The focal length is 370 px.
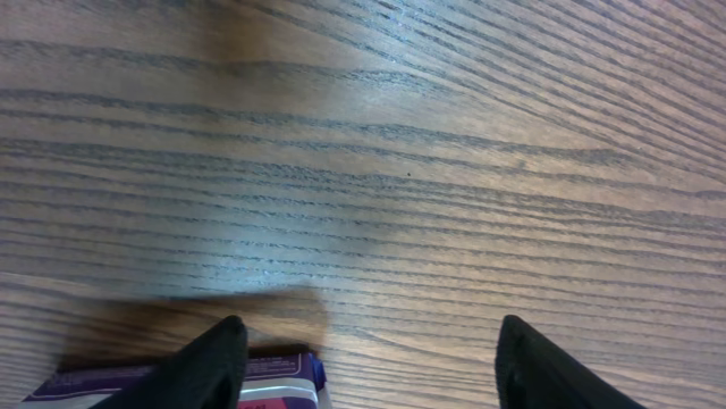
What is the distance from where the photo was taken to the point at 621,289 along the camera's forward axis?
0.199 meters

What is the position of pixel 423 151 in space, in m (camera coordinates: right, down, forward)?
(0.024, -0.022, 0.148)

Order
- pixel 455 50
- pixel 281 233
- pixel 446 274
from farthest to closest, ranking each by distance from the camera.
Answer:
1. pixel 446 274
2. pixel 281 233
3. pixel 455 50

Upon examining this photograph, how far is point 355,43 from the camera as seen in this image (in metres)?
0.128

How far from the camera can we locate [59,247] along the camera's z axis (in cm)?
14.1

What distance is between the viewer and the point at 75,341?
16.0 cm

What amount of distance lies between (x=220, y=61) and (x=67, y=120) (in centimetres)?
5.6

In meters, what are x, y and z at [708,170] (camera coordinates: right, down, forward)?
(0.165, -0.017, 0.175)

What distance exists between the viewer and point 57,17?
0.112m

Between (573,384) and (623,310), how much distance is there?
186mm

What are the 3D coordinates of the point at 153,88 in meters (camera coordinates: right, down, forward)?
(-0.071, -0.040, 0.124)

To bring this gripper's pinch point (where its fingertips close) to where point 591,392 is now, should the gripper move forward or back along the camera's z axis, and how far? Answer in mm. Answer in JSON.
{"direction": "back", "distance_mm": 36}

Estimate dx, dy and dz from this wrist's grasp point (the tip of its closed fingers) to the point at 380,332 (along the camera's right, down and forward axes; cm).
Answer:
(0.9, 3.0, 9.0)

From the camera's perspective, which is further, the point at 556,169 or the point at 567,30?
the point at 556,169

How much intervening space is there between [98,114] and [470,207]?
14.6cm

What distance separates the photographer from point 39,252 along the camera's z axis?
14.1 centimetres

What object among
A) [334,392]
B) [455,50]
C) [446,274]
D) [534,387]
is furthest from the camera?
[334,392]

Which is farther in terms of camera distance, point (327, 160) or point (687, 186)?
point (687, 186)

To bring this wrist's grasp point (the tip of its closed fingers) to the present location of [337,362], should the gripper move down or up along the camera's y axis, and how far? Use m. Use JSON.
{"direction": "down", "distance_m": 0.047}

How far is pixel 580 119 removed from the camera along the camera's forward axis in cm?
15.3

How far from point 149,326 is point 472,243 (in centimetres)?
15.1

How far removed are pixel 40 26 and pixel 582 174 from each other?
0.683ft

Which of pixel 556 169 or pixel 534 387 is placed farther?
pixel 556 169

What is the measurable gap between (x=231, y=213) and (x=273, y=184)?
0.068 ft

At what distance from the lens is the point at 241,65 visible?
125 millimetres

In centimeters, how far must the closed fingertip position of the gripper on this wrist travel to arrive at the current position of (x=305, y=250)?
7.0

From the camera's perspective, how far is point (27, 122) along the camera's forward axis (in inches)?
4.80
